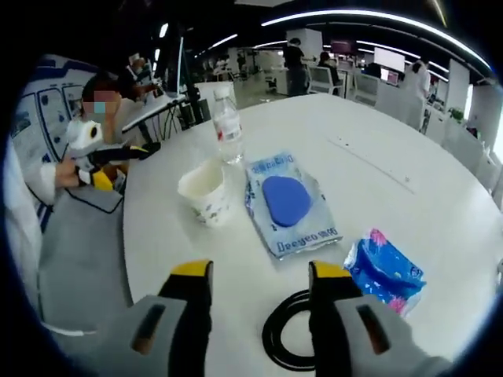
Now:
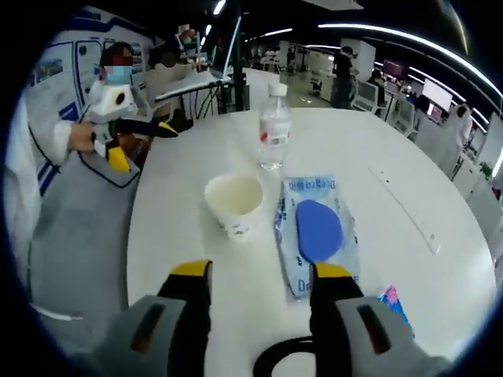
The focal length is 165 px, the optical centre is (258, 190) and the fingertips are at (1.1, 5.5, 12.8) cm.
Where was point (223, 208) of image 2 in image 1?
[194, 194]
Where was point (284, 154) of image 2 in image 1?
[243, 146]
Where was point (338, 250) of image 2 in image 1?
[308, 211]
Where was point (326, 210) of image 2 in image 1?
[289, 180]
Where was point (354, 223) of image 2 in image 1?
[318, 184]
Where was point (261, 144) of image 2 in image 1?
[219, 143]
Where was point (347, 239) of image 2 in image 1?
[315, 198]
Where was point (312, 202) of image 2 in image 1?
[275, 177]
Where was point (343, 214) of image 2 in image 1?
[306, 179]
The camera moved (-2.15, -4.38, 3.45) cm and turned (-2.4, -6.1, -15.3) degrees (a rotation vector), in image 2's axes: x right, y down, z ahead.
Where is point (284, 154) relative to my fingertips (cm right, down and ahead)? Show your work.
In image 1: (243, 146)
Lens distortion: small
Without the rotation = (243, 146) rotated by (2.4, 6.1, 15.3) degrees = (274, 138)
Parallax in y = 138 - 154 = -16 px
Pixels from centre = 138 - 190 = -52 px
Depth = (focal length * move down - pixels from centre * move ahead) / parallax = (165 * (-4.38) - (-52) * 3.45) / (-16) = (-722.7 - (-179.4)) / (-16) = -543.3 / (-16) = 34.0 cm
Right of the camera ≈ 5.6 cm
Down from the camera ≈ -7.7 cm
Offset = (right, down, depth) - fingertips = (5.6, -7.7, 34.0) - (1.1, 5.5, 12.8) = (4.5, -13.2, 21.2) cm
Between the fingers? no
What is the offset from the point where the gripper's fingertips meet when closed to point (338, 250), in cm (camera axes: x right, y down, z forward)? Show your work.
In image 1: (308, 211)
Lens distortion: too large to triangulate
Depth by eye ≈ 21.2 cm
Right of the camera ≈ 11.8 cm
Down from the camera ≈ 8.8 cm
Offset = (right, down, depth) - fingertips = (11.8, 8.8, 21.2) - (1.1, 5.5, 12.8) = (10.7, 3.3, 8.4) cm
Between the fingers? no
